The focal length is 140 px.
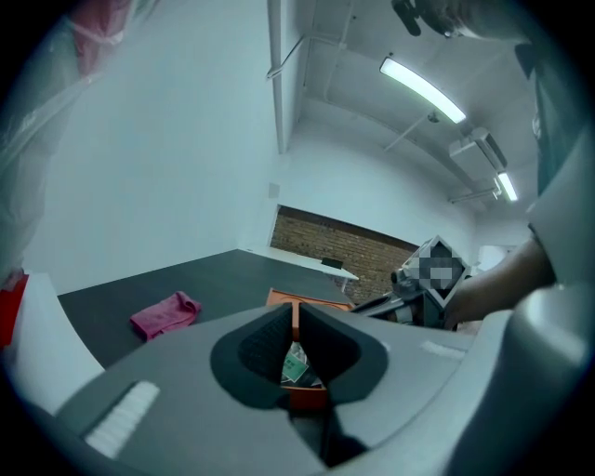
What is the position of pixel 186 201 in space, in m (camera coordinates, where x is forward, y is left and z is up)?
(0.436, 0.398, 0.129)

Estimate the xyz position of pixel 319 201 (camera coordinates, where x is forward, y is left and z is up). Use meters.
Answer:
(1.901, -0.346, 0.488)

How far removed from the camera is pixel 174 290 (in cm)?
29.8

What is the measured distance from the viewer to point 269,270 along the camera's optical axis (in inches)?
30.83

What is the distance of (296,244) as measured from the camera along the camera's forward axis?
79.85 inches

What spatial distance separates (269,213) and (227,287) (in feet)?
4.772

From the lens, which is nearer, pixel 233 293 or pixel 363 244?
pixel 233 293

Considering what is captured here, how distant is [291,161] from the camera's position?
186.3cm

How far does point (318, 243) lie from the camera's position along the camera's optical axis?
2047mm

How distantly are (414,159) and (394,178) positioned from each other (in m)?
0.684

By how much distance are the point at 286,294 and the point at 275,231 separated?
1685mm

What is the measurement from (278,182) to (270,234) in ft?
2.380

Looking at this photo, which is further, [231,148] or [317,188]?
[317,188]

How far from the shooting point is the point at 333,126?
1.896 metres

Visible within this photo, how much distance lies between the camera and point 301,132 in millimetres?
1867

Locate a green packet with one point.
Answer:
(296, 363)

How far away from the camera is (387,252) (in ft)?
6.884

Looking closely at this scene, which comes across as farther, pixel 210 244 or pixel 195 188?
pixel 210 244
